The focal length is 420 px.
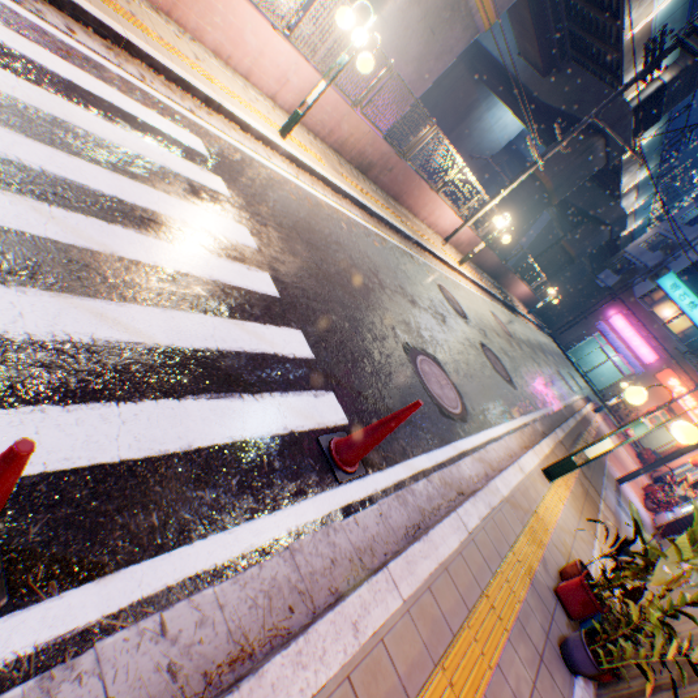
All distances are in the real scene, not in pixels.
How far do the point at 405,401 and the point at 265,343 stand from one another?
212 centimetres

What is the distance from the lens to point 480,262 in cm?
2065

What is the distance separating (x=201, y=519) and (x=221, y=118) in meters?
6.05

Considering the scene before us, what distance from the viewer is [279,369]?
3.54 metres

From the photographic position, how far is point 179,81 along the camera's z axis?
5.58m

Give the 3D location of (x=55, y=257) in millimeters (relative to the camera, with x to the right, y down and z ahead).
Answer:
(-1762, -551, 2546)

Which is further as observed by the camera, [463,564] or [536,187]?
[536,187]

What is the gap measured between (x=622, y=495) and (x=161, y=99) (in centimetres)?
1397

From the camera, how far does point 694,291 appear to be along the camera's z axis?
31698 mm

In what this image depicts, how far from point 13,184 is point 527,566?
536 centimetres

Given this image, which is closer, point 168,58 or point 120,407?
point 120,407

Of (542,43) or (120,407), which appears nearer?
(120,407)

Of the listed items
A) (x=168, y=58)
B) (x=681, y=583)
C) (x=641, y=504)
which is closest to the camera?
(x=681, y=583)

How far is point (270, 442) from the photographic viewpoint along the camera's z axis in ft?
9.63

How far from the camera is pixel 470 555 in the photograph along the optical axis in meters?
3.57

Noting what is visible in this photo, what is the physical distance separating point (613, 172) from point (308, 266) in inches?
1179

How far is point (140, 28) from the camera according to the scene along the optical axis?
17.8ft

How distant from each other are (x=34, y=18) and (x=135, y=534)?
4995mm

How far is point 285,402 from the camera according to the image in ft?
10.9

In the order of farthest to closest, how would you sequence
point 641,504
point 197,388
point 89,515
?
point 641,504
point 197,388
point 89,515

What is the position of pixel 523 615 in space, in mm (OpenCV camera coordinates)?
(1529, 2318, 3625)

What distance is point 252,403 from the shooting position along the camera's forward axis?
304 cm

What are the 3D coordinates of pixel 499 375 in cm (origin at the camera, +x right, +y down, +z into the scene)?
(367, 63, 1010)
